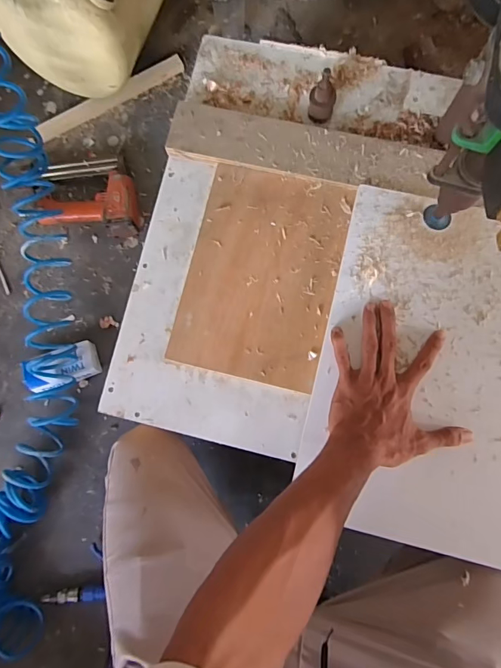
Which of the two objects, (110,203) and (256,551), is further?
(110,203)

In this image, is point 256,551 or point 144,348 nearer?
point 256,551

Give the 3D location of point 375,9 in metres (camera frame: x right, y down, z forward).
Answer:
(0.250, -0.651, 0.853)

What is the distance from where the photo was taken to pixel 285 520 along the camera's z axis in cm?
35.5

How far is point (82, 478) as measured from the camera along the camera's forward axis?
759mm

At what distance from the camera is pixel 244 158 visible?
57.4 cm

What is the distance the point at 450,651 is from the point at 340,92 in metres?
0.691

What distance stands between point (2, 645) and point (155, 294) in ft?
2.103

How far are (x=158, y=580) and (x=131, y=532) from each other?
2.72 inches

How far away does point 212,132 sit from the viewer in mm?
578

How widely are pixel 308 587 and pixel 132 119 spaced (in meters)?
0.861

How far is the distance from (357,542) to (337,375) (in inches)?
14.93

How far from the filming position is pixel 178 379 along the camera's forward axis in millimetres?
551

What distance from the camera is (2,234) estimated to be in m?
0.826

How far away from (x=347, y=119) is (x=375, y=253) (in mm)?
204

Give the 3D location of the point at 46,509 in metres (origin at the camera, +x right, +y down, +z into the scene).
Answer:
(-0.354, 0.305, 0.740)

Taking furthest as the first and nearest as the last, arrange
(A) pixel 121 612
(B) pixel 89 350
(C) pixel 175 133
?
1. (B) pixel 89 350
2. (C) pixel 175 133
3. (A) pixel 121 612

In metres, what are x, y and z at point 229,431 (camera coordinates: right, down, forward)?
(-0.027, 0.124, 0.541)

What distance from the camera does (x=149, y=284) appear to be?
57.3 centimetres

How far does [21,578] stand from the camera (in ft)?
2.373

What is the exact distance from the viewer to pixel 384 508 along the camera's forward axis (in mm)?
506

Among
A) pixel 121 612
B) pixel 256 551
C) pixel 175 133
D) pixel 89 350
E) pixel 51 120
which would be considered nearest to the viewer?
pixel 256 551

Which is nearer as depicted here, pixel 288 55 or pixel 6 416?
pixel 288 55
